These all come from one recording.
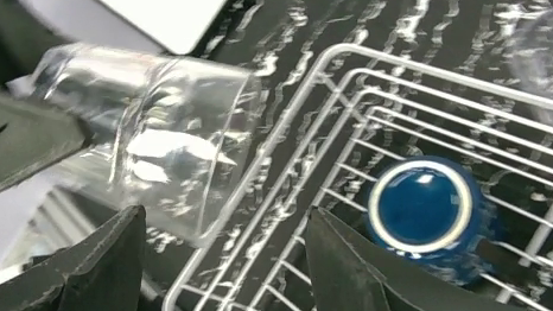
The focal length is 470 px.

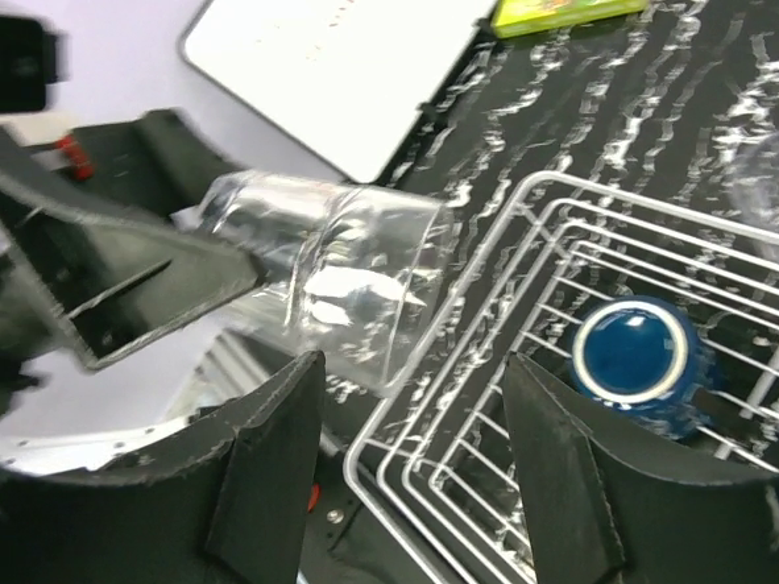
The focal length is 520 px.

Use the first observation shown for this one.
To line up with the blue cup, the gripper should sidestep right.
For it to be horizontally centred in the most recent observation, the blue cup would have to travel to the left.
